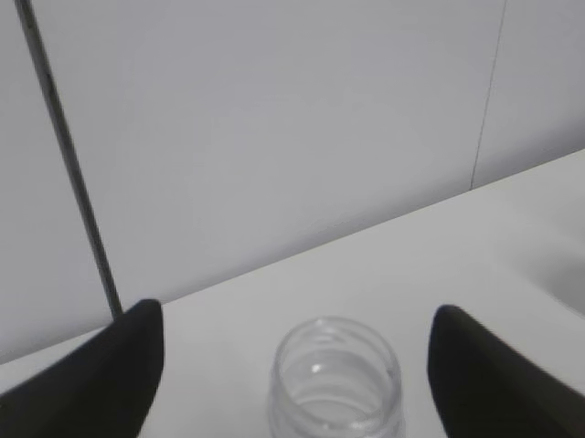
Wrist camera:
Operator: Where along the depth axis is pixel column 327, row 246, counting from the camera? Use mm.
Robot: 421 millimeters.
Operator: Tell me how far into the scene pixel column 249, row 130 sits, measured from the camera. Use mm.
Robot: 340 millimeters.
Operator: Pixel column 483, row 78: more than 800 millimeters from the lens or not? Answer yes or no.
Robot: No.
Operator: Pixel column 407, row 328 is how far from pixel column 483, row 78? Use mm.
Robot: 277 millimeters.
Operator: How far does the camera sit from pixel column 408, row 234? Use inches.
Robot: 17.1 inches.
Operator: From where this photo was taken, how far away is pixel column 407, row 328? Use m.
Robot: 0.332 meters.
